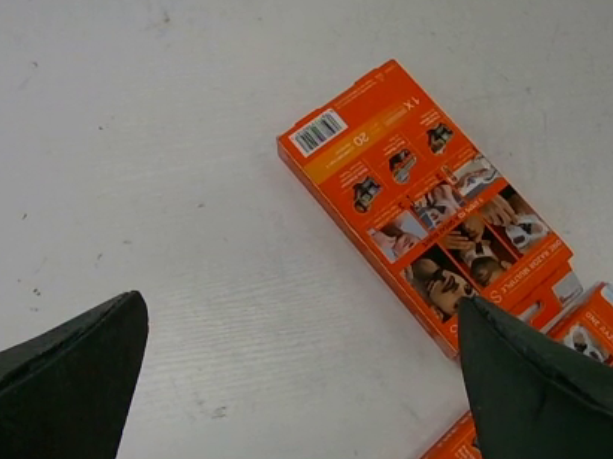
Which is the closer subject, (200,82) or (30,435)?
(30,435)

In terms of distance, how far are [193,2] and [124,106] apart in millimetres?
96

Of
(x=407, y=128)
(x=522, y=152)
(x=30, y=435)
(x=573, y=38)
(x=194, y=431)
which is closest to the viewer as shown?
(x=30, y=435)

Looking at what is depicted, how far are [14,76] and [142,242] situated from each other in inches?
6.01

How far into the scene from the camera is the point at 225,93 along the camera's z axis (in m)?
0.408

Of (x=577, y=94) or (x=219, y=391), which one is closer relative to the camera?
(x=219, y=391)

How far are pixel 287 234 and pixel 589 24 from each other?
0.281 meters

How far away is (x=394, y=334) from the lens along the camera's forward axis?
0.361 m

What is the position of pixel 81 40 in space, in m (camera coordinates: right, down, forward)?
(-0.158, -0.133, 0.417)

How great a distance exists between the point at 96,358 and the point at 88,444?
0.016 m

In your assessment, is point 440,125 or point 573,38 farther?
point 573,38

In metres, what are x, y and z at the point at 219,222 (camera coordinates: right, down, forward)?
(-0.055, -0.004, 0.379)

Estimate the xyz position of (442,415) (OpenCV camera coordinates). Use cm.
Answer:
(8.1, 11.1, 34.7)

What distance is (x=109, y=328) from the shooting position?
123 mm

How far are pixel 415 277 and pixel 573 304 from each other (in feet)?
0.348

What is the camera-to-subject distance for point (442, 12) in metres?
0.434

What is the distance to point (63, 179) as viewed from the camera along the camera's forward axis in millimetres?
385

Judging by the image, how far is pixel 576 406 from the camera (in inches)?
3.19

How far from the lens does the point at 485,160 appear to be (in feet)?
1.219

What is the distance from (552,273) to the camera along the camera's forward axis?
35.4 cm

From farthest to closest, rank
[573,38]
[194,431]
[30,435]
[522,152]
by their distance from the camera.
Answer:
[573,38]
[522,152]
[194,431]
[30,435]

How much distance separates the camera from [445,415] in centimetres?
34.7

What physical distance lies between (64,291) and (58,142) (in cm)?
10.2
